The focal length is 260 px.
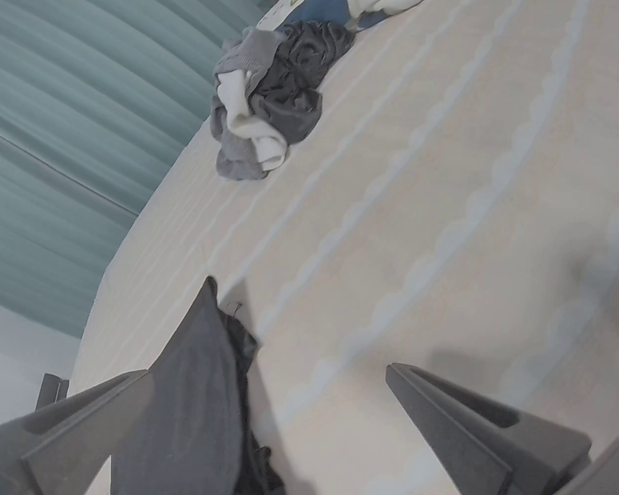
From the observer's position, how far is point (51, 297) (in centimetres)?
150.3

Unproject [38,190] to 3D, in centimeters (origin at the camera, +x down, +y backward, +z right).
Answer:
(-38.6, -108.8, -175.8)

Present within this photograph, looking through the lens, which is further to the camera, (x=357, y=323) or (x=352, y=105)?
(x=352, y=105)

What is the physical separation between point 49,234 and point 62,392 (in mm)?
1391

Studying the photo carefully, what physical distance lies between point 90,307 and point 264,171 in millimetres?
2413

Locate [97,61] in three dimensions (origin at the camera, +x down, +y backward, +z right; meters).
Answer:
(-1.044, -0.900, -1.112)

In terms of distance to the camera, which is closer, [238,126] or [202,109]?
[238,126]

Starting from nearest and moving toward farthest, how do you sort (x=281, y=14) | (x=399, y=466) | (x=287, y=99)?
(x=399, y=466), (x=287, y=99), (x=281, y=14)

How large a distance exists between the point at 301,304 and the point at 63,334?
291.5cm

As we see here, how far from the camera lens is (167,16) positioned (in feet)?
3.103

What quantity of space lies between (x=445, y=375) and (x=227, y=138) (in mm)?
369

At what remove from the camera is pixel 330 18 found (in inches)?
13.52

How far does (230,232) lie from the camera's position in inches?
13.10

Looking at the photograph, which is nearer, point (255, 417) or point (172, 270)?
point (255, 417)

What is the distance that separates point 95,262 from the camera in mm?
1550

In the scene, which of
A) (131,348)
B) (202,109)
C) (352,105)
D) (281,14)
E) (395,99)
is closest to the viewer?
(395,99)

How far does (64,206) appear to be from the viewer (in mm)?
1234

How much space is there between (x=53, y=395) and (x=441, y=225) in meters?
2.763

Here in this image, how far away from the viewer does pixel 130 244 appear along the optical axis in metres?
0.954

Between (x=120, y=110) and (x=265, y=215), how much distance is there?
4.981ft

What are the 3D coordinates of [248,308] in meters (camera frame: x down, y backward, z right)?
(0.059, -0.237, -0.058)

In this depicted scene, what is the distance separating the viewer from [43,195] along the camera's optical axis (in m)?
1.121

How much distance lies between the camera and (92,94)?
0.987m
